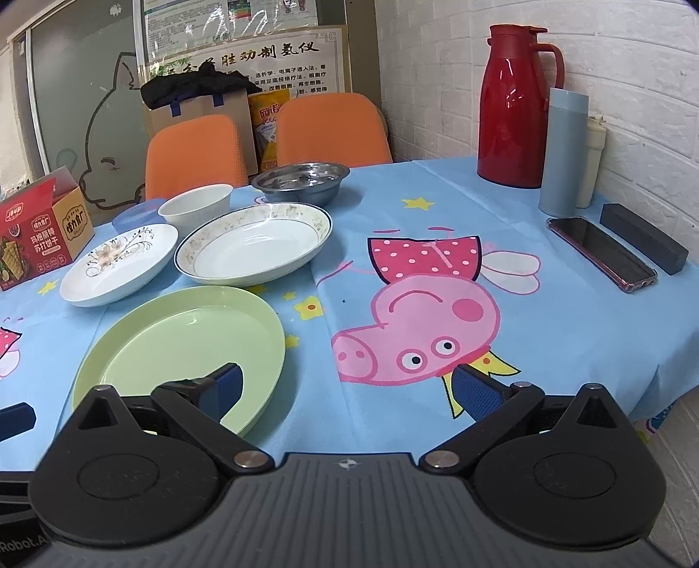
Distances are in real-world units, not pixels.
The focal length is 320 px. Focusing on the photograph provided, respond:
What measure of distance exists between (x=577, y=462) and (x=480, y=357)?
0.17m

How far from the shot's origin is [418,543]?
1.40 inches

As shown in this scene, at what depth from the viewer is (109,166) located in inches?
48.29

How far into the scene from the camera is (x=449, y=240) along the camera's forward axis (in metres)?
0.35

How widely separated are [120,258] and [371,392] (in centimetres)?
40.3

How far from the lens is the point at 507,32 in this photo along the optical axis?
0.37 meters

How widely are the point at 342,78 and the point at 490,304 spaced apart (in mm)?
1395

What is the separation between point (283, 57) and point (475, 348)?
1446mm

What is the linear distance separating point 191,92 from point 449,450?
54.07 inches

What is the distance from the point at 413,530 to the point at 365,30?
1.61m

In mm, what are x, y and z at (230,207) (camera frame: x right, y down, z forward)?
(-192, -125, 492)

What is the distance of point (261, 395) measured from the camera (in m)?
0.19

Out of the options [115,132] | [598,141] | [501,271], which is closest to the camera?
[501,271]

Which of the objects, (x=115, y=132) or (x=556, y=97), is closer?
(x=556, y=97)

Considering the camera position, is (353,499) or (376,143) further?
(376,143)

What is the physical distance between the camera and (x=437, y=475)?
0.172 feet

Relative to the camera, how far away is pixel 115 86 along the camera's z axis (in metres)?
1.02

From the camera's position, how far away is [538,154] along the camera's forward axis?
18.05 inches

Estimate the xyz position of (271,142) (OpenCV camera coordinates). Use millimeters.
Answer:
(-323, -591, 1235)

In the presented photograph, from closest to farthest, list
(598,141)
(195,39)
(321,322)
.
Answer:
(321,322) → (598,141) → (195,39)

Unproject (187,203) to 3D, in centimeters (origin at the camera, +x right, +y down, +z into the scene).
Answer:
(-25.3, -12.7, 45.2)

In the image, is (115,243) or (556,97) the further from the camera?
(115,243)

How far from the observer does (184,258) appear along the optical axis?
1.059 feet
